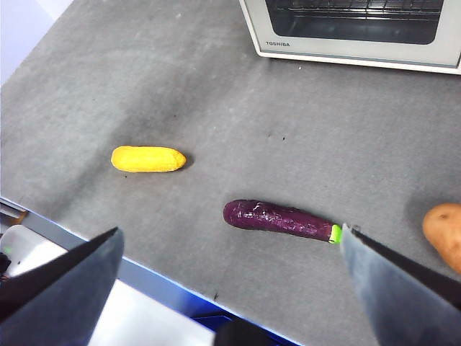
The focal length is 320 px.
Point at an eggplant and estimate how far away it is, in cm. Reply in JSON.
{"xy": [278, 219], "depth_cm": 40.3}
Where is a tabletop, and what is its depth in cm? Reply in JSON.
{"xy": [216, 93], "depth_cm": 58.6}
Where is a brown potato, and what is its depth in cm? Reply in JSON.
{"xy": [444, 236], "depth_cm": 33.0}
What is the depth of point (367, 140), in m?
0.45
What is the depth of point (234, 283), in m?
0.42
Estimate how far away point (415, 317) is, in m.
0.09
